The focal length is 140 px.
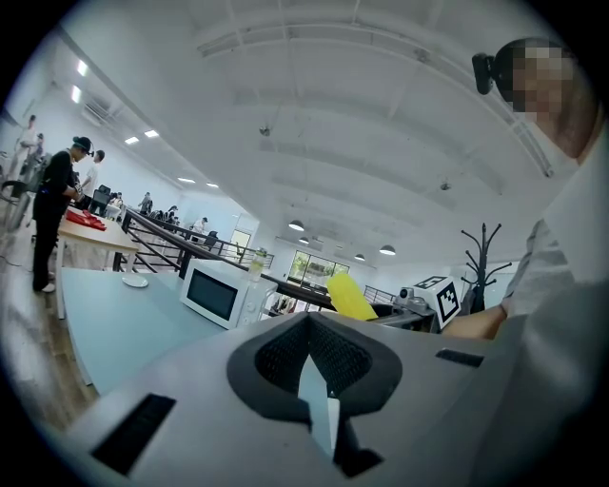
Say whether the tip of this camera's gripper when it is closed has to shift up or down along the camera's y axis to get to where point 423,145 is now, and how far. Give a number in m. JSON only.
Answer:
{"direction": "up", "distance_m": 1.716}

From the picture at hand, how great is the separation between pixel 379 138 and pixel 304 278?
18.979 ft

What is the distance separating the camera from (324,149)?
271.9 centimetres

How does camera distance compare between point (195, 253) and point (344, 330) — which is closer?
point (344, 330)

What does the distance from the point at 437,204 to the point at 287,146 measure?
3858mm

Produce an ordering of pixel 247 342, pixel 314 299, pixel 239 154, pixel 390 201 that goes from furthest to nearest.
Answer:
pixel 390 201 > pixel 239 154 > pixel 314 299 > pixel 247 342

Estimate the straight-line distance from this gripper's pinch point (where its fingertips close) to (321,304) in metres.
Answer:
0.83

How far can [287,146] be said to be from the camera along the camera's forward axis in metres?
2.87

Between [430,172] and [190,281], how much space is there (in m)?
3.79

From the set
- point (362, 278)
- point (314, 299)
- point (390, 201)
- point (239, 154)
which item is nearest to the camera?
point (314, 299)

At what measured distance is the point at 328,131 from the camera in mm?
2259

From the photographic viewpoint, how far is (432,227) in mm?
3570

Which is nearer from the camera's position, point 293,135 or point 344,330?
point 344,330

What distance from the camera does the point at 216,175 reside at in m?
2.49

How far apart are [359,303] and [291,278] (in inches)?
254.09

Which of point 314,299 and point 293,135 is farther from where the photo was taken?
point 293,135

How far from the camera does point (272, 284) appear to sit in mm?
748

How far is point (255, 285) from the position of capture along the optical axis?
59.7 cm

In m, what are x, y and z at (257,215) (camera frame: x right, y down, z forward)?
(-1.758, -1.000, 4.946)

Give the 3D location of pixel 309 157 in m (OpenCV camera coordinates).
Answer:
(0.073, -1.970, 3.005)

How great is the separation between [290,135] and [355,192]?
2143mm

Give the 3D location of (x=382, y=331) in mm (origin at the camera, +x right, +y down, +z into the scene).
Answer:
(49, 57, 78)

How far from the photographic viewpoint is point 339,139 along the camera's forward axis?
7.759 ft

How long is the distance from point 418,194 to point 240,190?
4444 millimetres

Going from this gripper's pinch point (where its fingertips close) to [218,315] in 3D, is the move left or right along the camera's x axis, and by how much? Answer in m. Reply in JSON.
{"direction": "left", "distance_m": 0.412}

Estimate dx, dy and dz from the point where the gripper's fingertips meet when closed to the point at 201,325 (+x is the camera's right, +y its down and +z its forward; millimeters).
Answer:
(-460, 302, 377)

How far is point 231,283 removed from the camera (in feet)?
1.92
